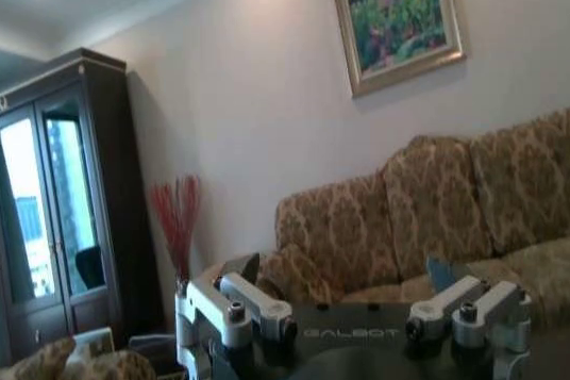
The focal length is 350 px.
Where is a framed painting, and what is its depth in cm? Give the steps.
Position in the image: (398, 19)
Edges: (341, 27), (454, 6)
Apparent size = sqrt((454 - 341)^2 + (27 - 6)^2) = 115 px
Physical size ≈ 78.0 cm
Distance = focal length * physical size / apparent size = 350 * 78.0 / 115 = 237.4 cm
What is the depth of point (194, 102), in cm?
278.7
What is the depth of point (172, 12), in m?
2.858
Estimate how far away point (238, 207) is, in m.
2.678
